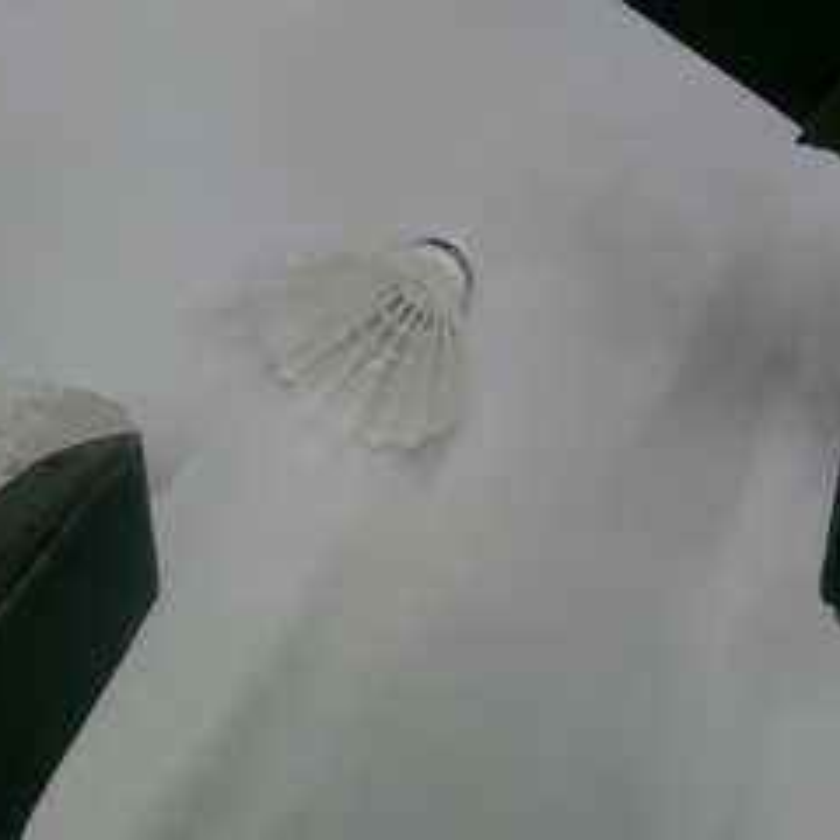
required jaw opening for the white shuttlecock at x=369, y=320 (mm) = 67
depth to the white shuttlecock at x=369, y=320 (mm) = 263
